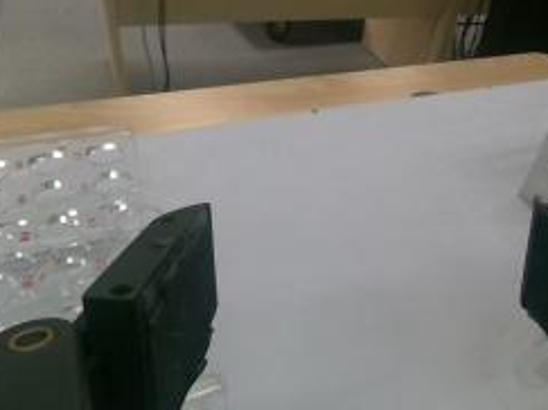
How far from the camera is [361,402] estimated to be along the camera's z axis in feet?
0.715

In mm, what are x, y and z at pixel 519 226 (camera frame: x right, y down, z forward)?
(170, 15, 323)

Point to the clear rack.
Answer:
(57, 242)

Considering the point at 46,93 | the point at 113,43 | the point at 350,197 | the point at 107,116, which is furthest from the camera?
the point at 46,93

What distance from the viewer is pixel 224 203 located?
1.060 ft

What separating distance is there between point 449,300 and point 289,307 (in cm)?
9.2

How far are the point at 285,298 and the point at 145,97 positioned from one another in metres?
0.279

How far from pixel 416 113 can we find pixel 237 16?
48.16 inches

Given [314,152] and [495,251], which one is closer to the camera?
[495,251]

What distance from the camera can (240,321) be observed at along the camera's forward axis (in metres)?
0.251

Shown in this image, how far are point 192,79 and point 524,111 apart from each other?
5.243 feet

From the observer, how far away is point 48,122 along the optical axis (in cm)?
42.3

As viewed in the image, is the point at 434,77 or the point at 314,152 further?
the point at 434,77

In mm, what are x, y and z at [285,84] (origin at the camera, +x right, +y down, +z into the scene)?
(13, -123, 506)

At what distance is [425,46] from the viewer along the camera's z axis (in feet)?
6.029

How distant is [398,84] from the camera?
526 mm

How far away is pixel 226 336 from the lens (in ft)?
0.796

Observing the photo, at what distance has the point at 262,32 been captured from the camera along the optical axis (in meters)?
2.338
